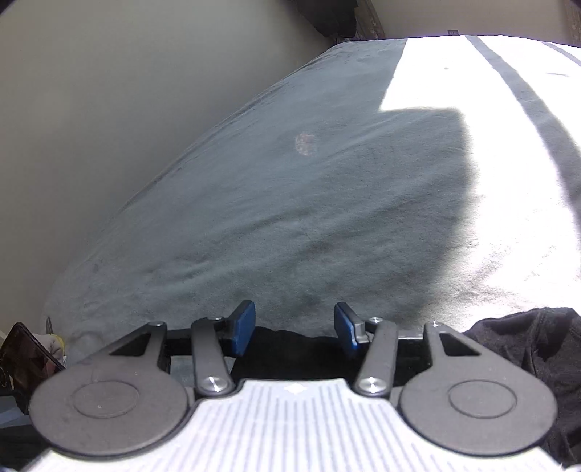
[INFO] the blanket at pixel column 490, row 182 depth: 22 centimeters
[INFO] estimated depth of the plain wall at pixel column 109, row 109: 94 centimeters
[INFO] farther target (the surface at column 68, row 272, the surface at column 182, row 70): The surface at column 182, row 70
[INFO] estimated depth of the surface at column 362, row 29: 157 centimeters
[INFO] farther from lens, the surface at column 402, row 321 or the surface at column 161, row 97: The surface at column 161, row 97
